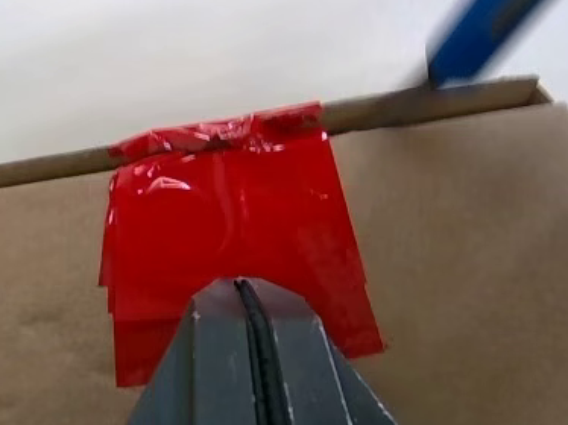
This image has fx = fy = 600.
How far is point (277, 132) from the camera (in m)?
0.125
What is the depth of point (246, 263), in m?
0.106
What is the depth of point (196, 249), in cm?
10.8
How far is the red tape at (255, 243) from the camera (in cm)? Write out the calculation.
Physical span ≈ 4.8 cm
Opposite edges: (101, 270), (351, 227)
Apparent span = √((351 − 101)² + (270 − 227)²) = 254 px
Distance from the camera = focal length × physical span / apparent span = 600 × 4.8 / 254 = 11.3 cm
